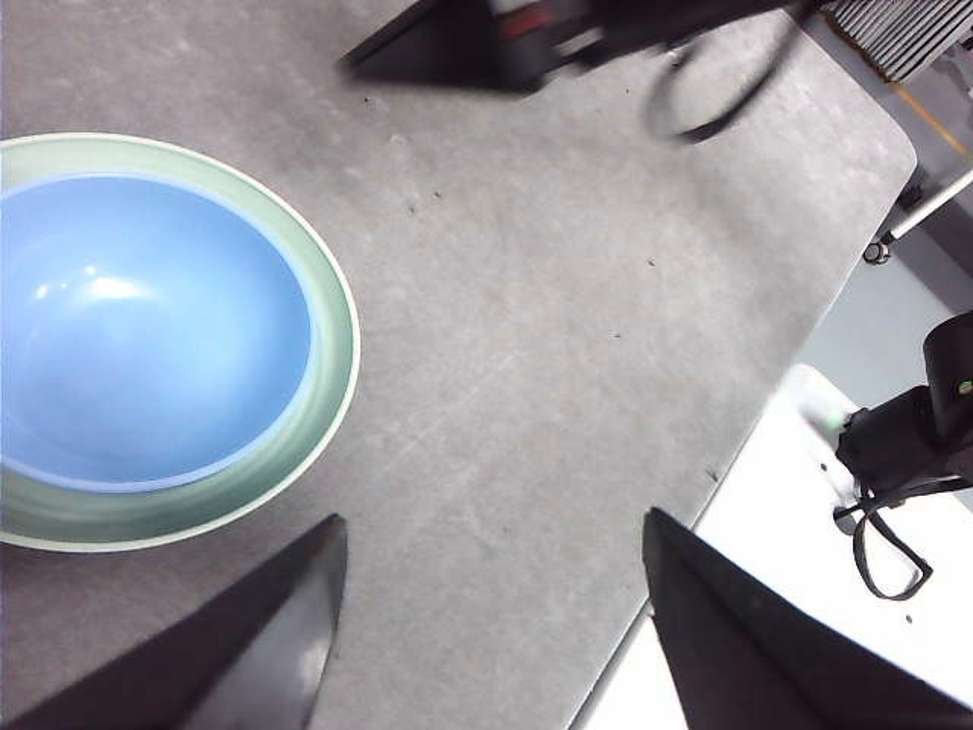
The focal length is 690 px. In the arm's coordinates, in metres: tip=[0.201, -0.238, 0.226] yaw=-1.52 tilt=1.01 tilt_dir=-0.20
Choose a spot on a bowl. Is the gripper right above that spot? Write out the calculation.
Bowl: pixel (180, 368)
Going straight down, the gripper lands at: (311, 709)
Gap right in the picture ≈ -0.080 m
Gap up in the picture ≈ 0.120 m
Picture right, in the arm's axes = (cos(yaw), sin(yaw)) = (cos(-1.52), sin(-1.52)) = (0.051, -0.999)
Picture up, in the arm's axes = (-sin(yaw), cos(yaw)) = (0.999, 0.051)
Move = gap right · picture right + gap up · picture up = -0.080 · (0.051, -0.999) + 0.120 · (0.999, 0.051) = (0.116, 0.086) m
New position = tip + move = (0.201, -0.238) + (0.116, 0.086) = (0.317, -0.152) m
Distance to move = √(0.116² + 0.086²) = 0.144 m
Lined up (within 0.02 m)? 0.144 ≥ 0.02, so no
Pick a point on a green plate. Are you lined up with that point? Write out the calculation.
Green plate: pixel (41, 516)
Going straight down, the gripper lands at: (311, 709)
Gap right in the picture ≈ -0.103 m
Gap up in the picture ≈ 0.041 m
Picture right, in the arm's axes = (cos(yaw), sin(yaw)) = (cos(-1.52), sin(-1.52)) = (0.051, -0.999)
Picture up, in the arm's axes = (-sin(yaw), cos(yaw)) = (0.999, 0.051)
Move = gap right · picture right + gap up · picture up = -0.103 · (0.051, -0.999) + 0.041 · (0.999, 0.051) = (0.036, 0.105) m
New position = tip + move = (0.201, -0.238) + (0.036, 0.105) = (0.237, -0.133) m
Distance to move = √(0.036² + 0.105²) = 0.111 m
Lined up (within 0.02 m)? 0.111 ≥ 0.02, so no
